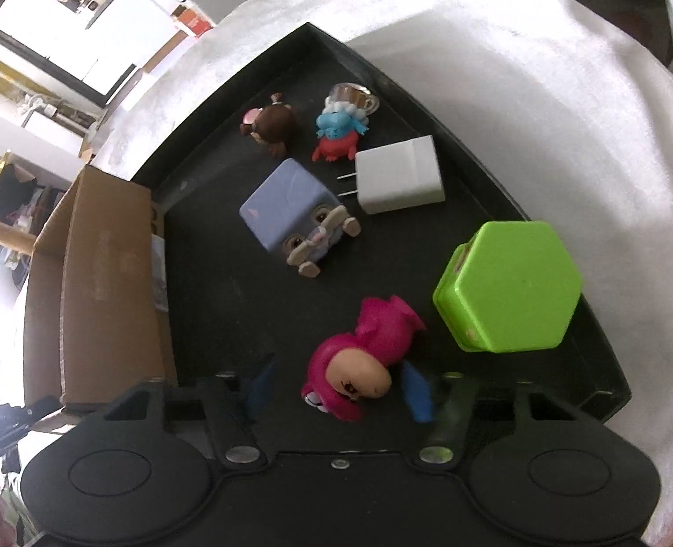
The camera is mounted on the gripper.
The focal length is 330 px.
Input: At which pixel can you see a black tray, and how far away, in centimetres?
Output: 225,308, 22.5 centimeters
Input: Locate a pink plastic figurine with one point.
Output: 366,352
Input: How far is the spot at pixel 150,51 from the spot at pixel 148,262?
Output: 288.0 centimeters
